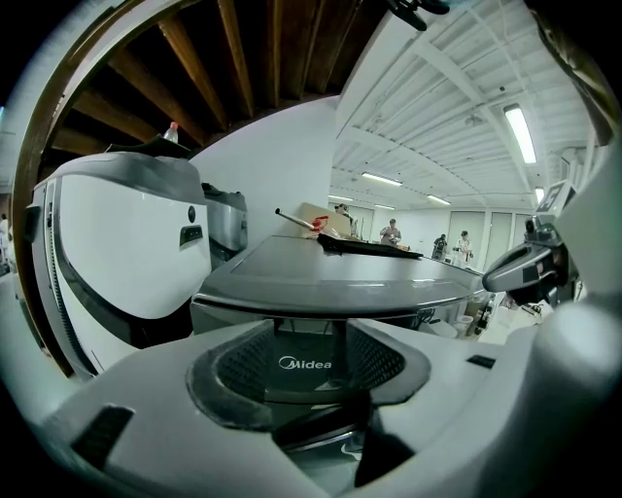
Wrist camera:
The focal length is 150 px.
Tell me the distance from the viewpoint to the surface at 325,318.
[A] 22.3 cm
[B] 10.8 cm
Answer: B
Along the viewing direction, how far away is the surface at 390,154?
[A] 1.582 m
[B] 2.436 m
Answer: B
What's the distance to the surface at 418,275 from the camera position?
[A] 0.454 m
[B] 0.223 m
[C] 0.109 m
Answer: B
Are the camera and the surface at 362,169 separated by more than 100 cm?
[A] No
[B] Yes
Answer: B
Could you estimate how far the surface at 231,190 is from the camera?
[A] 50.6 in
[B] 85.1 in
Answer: A
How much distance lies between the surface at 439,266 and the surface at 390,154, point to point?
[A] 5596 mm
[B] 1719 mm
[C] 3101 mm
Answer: C
